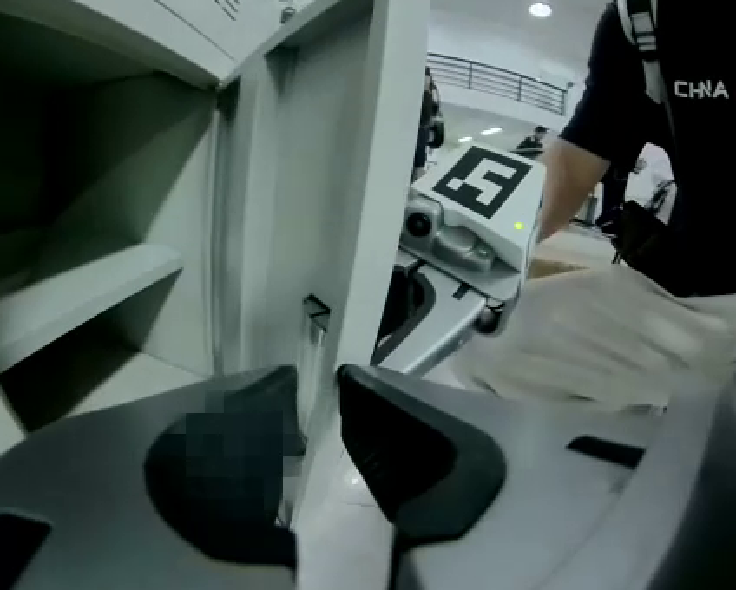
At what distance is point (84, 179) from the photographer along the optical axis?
243mm

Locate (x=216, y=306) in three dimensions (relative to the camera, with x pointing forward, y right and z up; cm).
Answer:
(32.9, -20.8, -2.2)

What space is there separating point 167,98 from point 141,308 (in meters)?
0.33

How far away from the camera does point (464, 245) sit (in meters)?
0.18

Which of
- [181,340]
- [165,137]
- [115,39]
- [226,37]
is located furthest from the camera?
[181,340]

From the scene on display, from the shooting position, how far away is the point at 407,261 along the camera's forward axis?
19.1cm

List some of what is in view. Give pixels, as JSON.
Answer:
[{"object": "shelf", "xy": [77, 294]}]

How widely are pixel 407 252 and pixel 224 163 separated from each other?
236 millimetres

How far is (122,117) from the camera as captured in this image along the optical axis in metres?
0.21

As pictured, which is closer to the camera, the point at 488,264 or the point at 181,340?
the point at 488,264

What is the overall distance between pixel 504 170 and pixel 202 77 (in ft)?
1.00

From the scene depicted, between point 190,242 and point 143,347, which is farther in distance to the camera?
point 143,347

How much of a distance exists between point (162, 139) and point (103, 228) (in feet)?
0.64

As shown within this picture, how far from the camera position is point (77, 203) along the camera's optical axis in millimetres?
259

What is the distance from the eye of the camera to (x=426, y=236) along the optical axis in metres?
0.19

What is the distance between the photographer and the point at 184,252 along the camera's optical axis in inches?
11.82

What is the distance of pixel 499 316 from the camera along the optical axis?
189mm

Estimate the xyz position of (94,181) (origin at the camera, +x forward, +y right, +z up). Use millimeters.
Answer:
(247, -421, 159)
